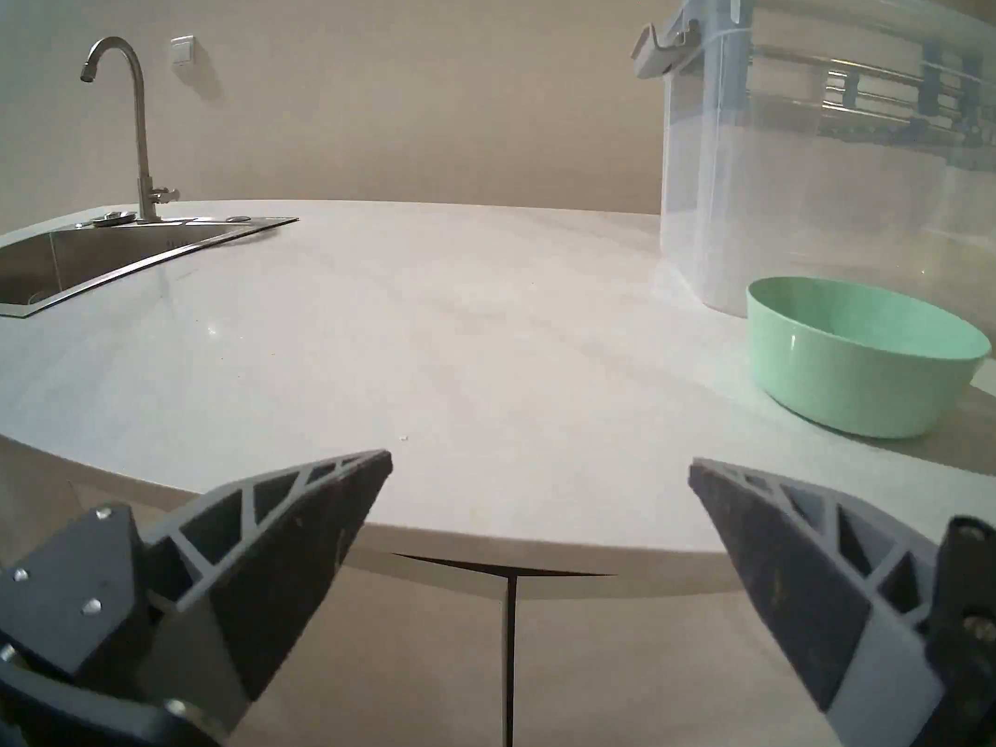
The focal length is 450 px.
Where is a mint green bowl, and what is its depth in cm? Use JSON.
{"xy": [861, 359], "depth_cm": 16.6}
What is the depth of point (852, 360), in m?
0.169
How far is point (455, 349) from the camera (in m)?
0.259
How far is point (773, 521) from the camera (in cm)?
8.2
